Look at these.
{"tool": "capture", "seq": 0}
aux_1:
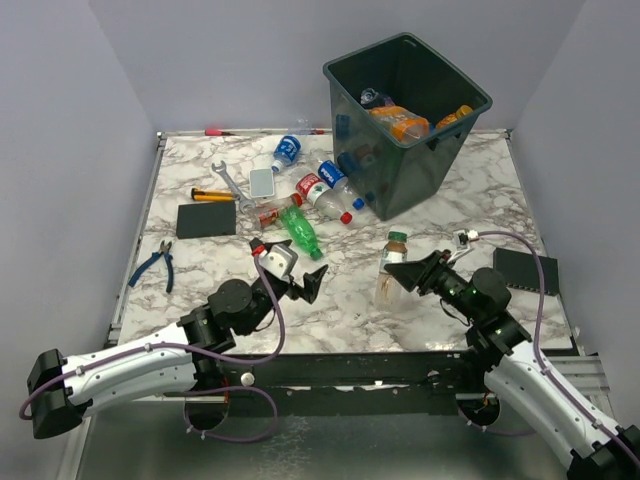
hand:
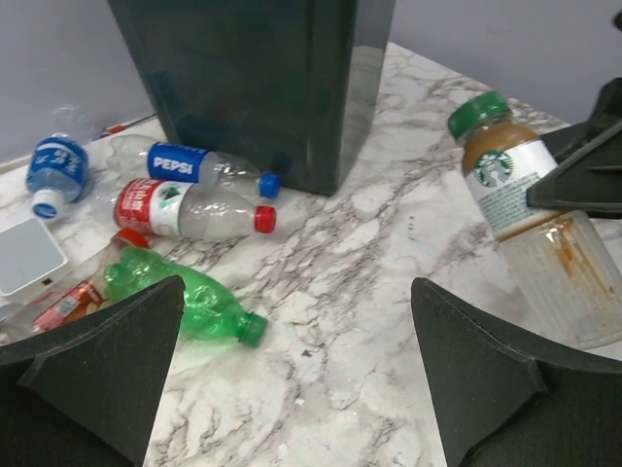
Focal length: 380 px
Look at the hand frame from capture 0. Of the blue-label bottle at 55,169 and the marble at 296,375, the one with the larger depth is the blue-label bottle.
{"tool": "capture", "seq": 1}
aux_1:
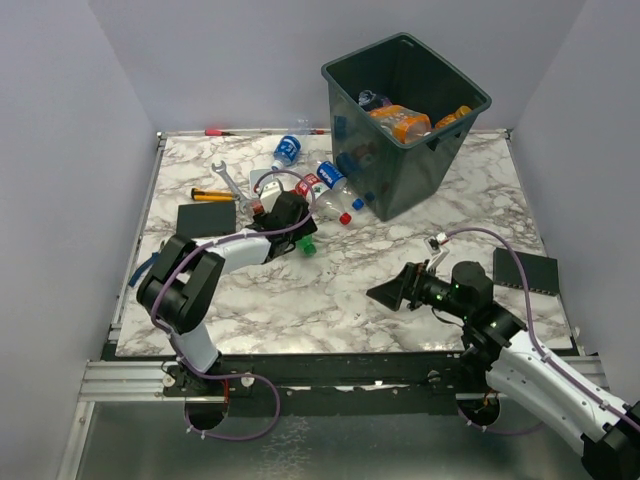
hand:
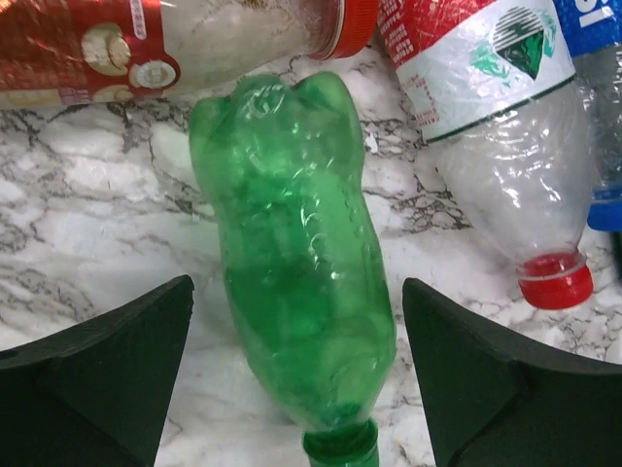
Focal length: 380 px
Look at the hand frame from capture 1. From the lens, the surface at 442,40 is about 5.9 inches away.
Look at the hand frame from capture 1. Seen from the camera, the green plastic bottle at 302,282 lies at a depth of 4.7 inches.
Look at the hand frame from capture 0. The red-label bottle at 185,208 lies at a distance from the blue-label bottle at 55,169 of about 7.4 inches.
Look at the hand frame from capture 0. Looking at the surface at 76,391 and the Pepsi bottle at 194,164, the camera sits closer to the surface at 76,391.
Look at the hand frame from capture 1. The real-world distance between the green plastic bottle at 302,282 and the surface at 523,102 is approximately 4.5 inches.
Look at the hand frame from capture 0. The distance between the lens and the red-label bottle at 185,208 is 17.0 inches.
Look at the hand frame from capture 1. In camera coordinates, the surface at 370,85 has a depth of 7.3 inches.
